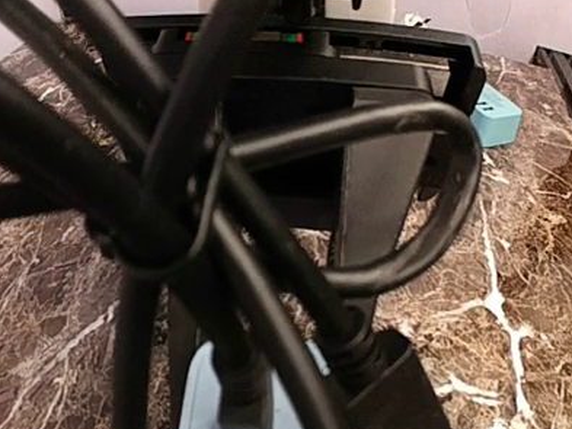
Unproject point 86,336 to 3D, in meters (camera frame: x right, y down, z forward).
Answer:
(-0.114, 0.069, 0.265)

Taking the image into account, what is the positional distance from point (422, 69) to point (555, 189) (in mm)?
332

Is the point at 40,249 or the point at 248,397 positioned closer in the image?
the point at 248,397

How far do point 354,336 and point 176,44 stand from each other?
0.090 metres

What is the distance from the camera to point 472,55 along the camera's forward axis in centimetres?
11.8

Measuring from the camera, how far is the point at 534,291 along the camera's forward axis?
29.9 cm

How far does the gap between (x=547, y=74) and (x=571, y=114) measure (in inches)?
3.95

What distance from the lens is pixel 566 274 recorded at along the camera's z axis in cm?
31.2

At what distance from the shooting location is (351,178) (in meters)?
0.102

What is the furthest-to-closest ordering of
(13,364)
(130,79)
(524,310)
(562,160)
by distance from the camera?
1. (562,160)
2. (524,310)
3. (13,364)
4. (130,79)

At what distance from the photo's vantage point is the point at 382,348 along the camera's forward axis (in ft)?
0.212

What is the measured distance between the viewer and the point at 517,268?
0.314 m

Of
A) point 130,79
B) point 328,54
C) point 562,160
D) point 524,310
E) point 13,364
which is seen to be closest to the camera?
point 130,79

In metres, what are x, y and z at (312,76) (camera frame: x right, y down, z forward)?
(0.006, -0.031, 0.111)

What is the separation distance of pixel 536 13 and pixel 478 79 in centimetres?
63.2

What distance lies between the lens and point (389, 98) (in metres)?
0.108

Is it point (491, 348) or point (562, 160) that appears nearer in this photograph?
point (491, 348)

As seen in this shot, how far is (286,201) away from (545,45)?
0.661 meters

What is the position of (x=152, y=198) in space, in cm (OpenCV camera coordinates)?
(-1.3, -0.2, 4.6)

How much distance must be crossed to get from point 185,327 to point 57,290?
0.227 metres

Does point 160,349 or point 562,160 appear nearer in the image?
point 160,349

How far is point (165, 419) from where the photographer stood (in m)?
0.229

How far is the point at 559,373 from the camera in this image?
253mm
